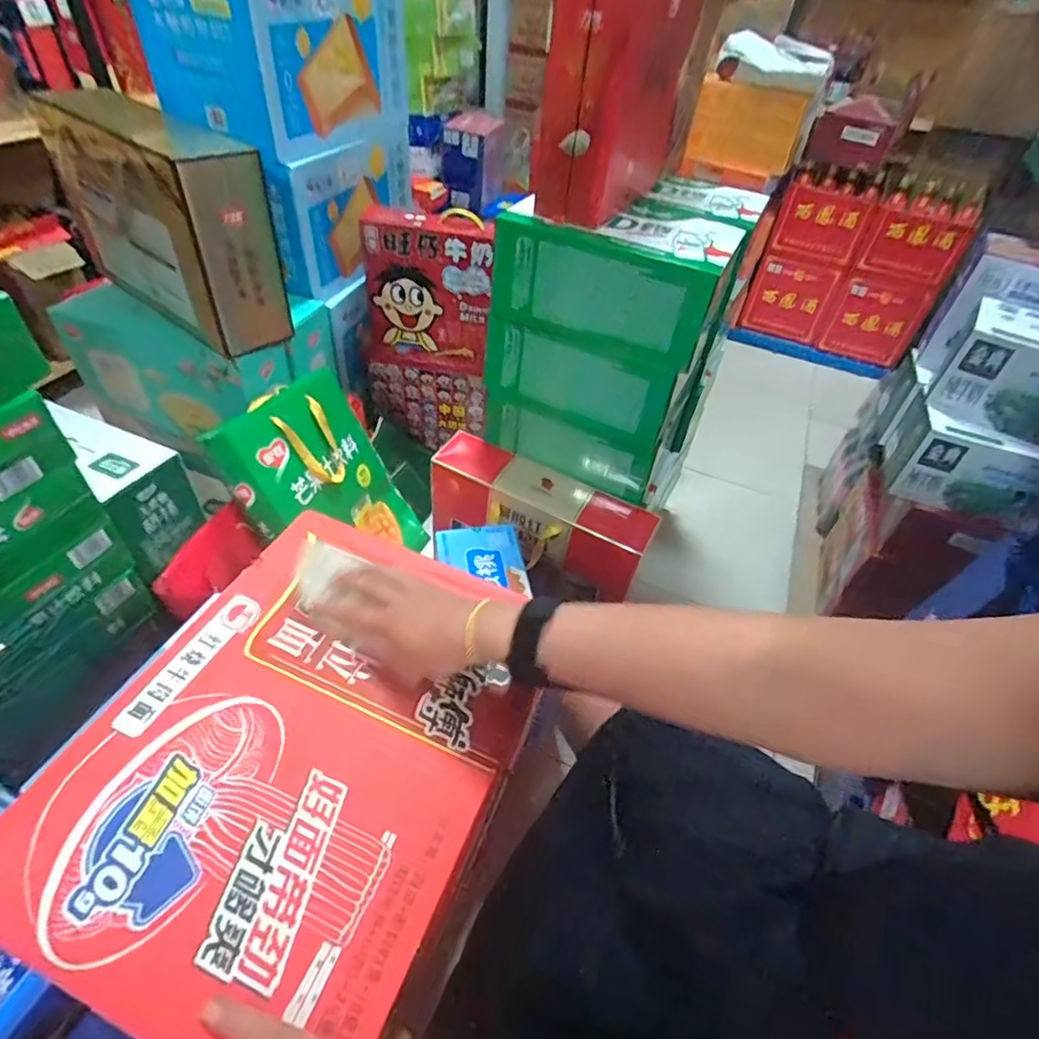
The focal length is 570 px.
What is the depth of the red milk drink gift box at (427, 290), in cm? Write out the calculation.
Edges: (453, 208), (454, 372)
True size ≈ 34.7 cm
Apparent size = √((454 - 453)² + (372 - 208)²) = 164 px
Distance = focal length × true size / apparent size = 570 × 34.7 / 164 = 120.6 cm
